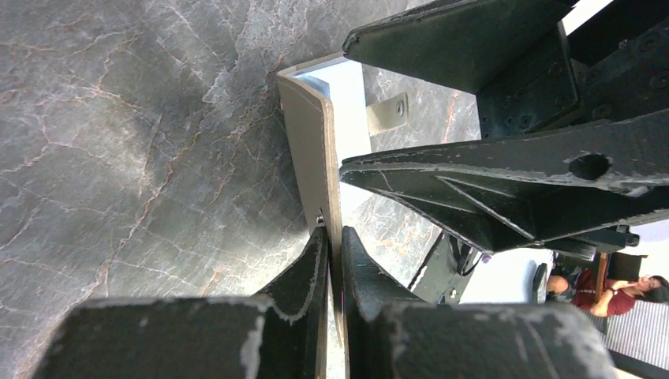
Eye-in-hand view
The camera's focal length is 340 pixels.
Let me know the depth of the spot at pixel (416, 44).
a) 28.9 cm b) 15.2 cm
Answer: b
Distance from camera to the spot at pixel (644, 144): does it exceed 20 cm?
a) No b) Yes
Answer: a
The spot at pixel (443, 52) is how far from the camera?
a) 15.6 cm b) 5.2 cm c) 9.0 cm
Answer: a
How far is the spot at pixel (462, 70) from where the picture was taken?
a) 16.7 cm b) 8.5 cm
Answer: a
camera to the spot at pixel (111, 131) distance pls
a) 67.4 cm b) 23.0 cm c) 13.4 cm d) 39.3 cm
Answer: c
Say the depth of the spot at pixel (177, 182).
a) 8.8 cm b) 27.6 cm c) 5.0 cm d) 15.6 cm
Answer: d
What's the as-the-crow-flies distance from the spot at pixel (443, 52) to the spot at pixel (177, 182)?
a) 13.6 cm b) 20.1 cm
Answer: a
